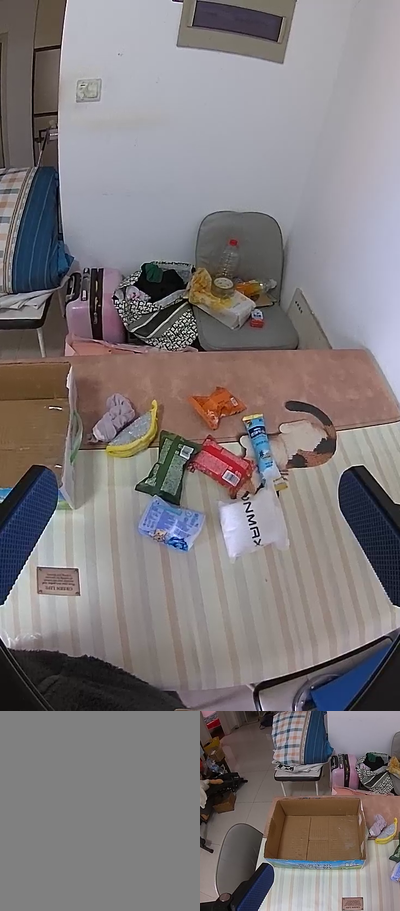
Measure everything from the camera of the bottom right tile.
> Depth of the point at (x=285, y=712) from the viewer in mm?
The point at (x=285, y=712) sits about 1239 millimeters away.
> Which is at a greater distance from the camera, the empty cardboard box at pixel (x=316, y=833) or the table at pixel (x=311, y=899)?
The empty cardboard box, by depth.
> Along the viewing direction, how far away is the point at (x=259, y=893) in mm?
93 millimeters, roughly.
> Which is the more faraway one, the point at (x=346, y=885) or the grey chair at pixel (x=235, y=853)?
The grey chair at pixel (x=235, y=853) lies farther out.
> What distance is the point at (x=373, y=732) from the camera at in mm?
Around 1126 millimeters.
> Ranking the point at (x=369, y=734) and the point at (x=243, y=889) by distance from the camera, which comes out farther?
The point at (x=369, y=734), I'd say.
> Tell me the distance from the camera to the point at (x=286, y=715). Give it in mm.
Depth: 1217 millimeters.
